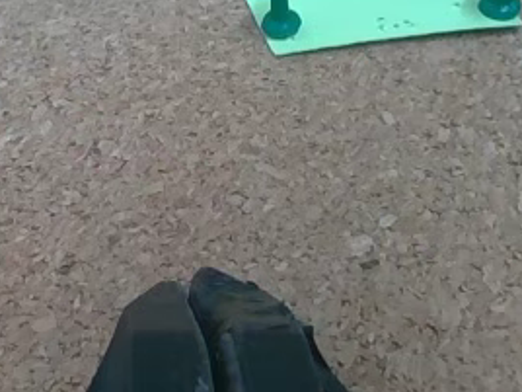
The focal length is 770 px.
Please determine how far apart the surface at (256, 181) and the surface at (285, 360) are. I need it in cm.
5.3 cm.
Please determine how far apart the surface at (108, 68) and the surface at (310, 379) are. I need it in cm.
8.6 cm.
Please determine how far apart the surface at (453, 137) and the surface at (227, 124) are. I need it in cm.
3.8 cm.
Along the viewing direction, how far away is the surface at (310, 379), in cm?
7.5 cm.
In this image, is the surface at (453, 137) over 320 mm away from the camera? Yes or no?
No.
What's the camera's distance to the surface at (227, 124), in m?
0.136 m.
